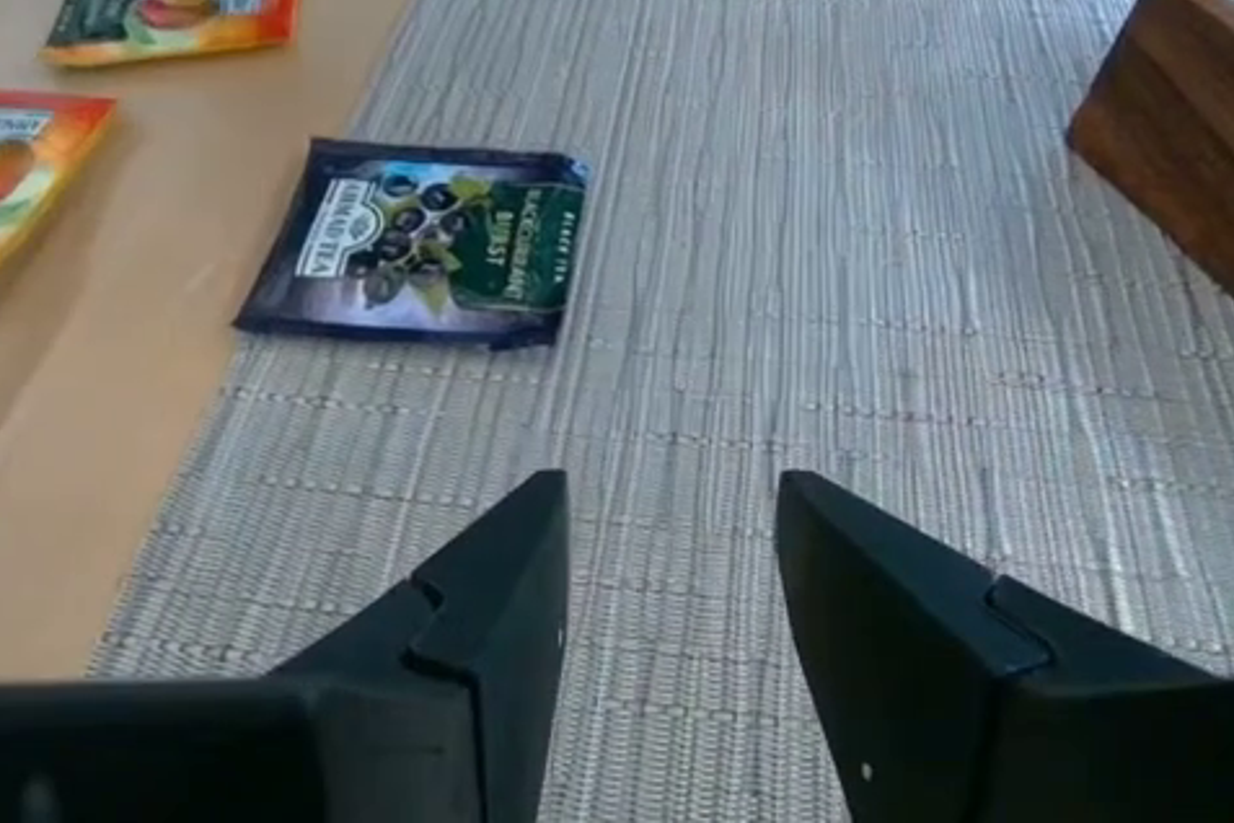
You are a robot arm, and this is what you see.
Operator: If objects in the photo were listed from top to bottom, which of the mango sachet at pixel (x=159, y=6) or the dark sachet at pixel (x=422, y=254) would come later?
Robot: The dark sachet
Operator: To keep a tool well away from the mango sachet at pixel (x=159, y=6), on which side of the dark sachet at pixel (x=422, y=254) should it wait, right or left in the image?
Robot: Right
Operator: Does moving the dark sachet at pixel (x=422, y=254) a short way to the left in the image take it farther from the mango sachet at pixel (x=159, y=6)?
Robot: No
